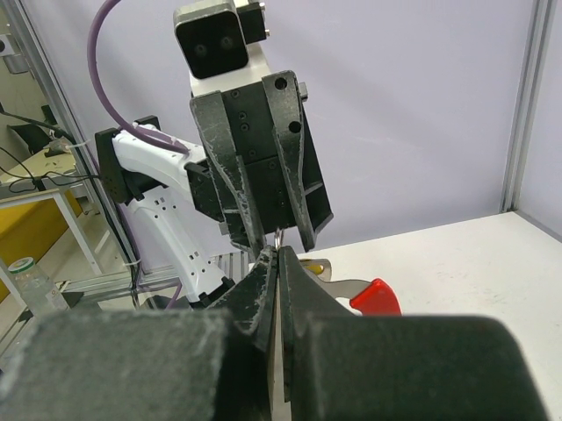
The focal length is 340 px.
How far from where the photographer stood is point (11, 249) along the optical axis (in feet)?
7.449

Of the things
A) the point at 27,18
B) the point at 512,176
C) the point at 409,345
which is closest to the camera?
the point at 409,345

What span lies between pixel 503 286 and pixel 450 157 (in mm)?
343

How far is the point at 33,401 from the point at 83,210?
3573 millimetres

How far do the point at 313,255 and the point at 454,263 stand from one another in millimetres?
321

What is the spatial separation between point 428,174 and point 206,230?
0.586 meters

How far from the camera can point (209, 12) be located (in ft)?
0.698

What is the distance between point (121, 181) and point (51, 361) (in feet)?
1.752

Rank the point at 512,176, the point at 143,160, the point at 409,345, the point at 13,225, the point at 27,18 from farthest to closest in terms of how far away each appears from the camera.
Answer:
1. the point at 13,225
2. the point at 512,176
3. the point at 27,18
4. the point at 143,160
5. the point at 409,345

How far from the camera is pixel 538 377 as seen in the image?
501 millimetres

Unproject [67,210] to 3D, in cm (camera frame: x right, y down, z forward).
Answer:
(-120.9, -1.6, 190.3)

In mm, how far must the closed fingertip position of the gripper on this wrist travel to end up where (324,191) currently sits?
92

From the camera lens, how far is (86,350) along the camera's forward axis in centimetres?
3.2

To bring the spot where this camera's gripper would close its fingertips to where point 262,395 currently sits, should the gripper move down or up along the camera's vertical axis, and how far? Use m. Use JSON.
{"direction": "down", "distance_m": 0.017}

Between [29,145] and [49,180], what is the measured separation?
3367mm

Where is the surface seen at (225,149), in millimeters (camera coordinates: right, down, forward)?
(-34, -38, 205)

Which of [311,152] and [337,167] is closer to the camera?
[311,152]

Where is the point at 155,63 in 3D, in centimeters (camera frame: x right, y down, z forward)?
(-25.4, -30.0, 68.2)

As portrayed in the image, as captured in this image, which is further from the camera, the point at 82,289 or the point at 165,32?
the point at 82,289

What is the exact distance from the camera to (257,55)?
24.0 centimetres

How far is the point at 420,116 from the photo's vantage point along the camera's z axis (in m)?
0.798

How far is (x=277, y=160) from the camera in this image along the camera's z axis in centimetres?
22.7

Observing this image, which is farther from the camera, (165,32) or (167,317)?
(165,32)

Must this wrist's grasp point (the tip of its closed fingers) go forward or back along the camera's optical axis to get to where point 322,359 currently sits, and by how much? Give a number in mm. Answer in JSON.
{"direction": "back", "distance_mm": 117}

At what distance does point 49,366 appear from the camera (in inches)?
1.21

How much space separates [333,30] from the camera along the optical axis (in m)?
0.691

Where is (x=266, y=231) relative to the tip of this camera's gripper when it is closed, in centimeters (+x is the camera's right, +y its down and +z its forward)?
(-1.0, -0.5, 8.9)
